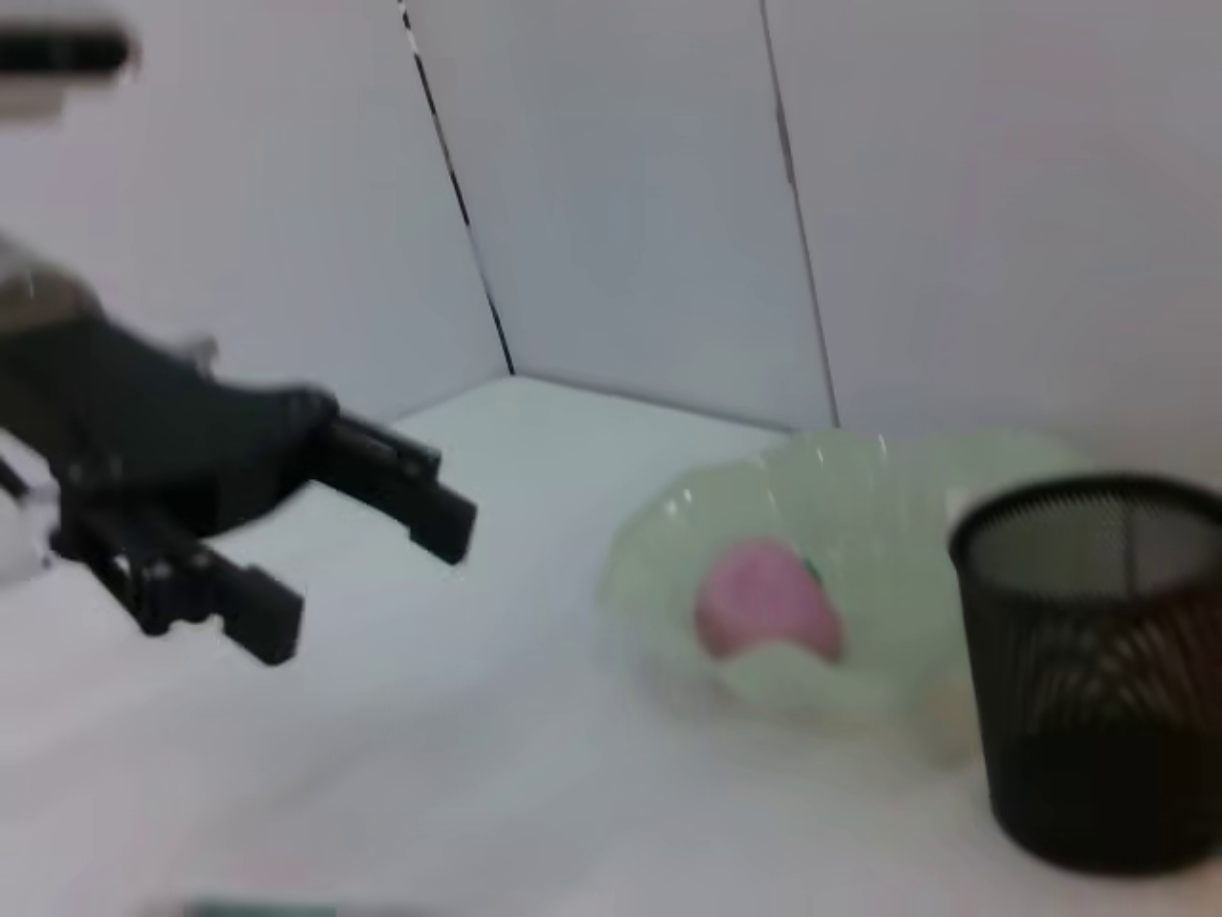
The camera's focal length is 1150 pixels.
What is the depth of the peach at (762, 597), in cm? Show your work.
Physical size ≈ 5.5 cm
Edge pixels: (698, 597), (827, 599)
Size in the image = sqrt((827 - 698)^2 + (599 - 597)^2) = 129 px
Distance = focal length * physical size / size in the image = 1150 * 5.5 / 129 = 49.0 cm
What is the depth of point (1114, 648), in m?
0.32
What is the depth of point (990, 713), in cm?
36.6
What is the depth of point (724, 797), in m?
0.43
